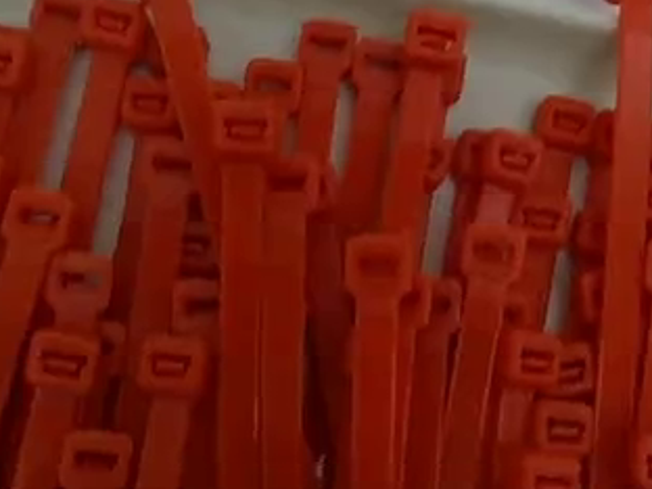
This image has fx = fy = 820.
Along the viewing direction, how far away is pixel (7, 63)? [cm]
About 12.9 centimeters
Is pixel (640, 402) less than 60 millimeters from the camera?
No
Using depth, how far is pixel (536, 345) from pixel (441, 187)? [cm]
About 3.1 centimeters
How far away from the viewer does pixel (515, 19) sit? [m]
About 0.136 meters
